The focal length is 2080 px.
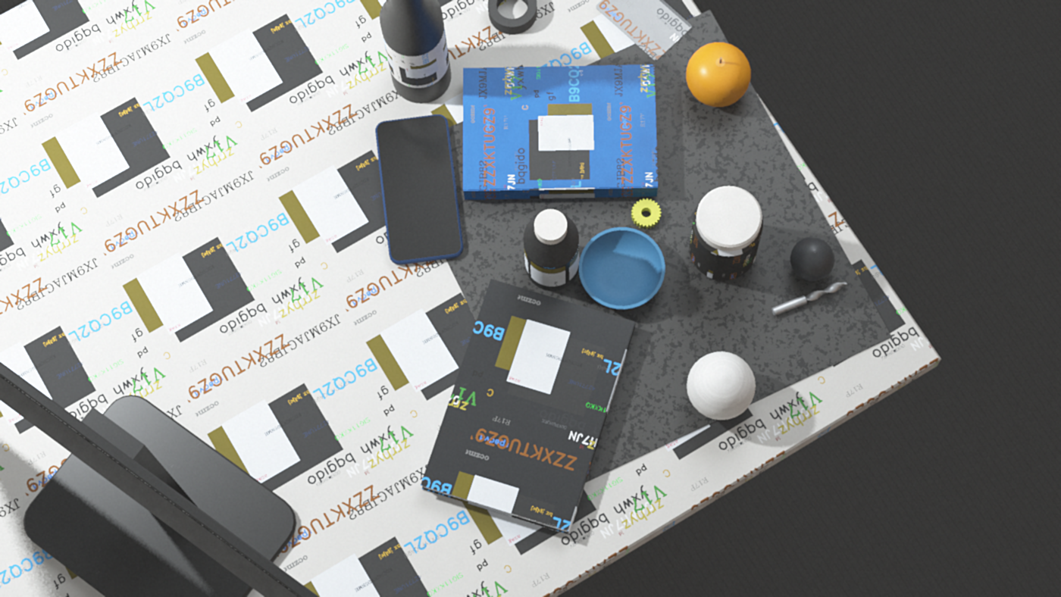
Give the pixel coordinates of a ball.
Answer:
(721,386)

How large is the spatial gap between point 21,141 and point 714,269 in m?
0.704

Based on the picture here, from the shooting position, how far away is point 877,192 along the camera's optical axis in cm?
292.6

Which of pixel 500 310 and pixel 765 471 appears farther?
pixel 765 471

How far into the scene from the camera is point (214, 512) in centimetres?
195.8

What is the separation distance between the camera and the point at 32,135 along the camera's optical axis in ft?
6.850

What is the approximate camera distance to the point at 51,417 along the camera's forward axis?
1.549 metres

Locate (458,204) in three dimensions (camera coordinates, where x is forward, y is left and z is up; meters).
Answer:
(2.054, 0.071, 0.093)

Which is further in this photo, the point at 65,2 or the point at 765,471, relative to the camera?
the point at 765,471

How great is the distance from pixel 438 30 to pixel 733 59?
0.294 metres

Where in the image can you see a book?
(528, 406)

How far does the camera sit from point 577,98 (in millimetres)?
2057

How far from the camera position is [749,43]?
299.9 cm

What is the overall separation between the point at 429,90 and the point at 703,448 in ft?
1.461

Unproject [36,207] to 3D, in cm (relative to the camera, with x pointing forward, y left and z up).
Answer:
(206.5, 49.0, 9.1)

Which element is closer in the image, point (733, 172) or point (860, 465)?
point (733, 172)

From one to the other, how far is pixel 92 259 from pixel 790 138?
4.014 feet

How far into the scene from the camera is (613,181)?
203.0 centimetres

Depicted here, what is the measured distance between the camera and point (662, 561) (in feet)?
9.108
